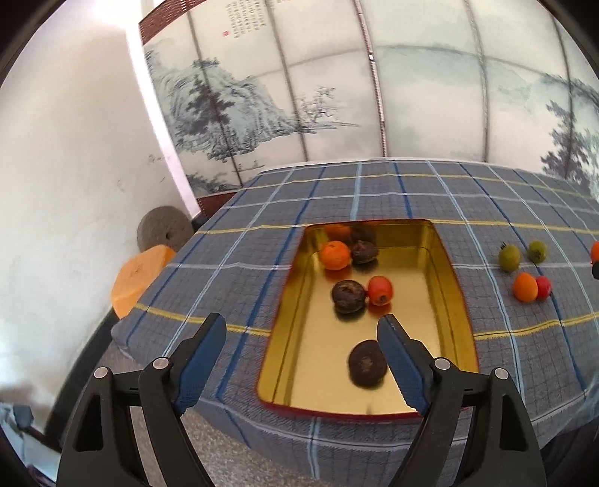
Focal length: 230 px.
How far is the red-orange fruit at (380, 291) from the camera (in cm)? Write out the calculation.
True size ≈ 3.3 cm
Endpoints: (380, 275), (380, 306)
Apparent size = 306 - 275 = 31 px
Distance from the camera = focal length * true size / apparent size = 230 * 3.3 / 31 = 24.5 cm
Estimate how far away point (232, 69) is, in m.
0.960
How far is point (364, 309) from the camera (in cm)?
25.1
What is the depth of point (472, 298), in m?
0.215
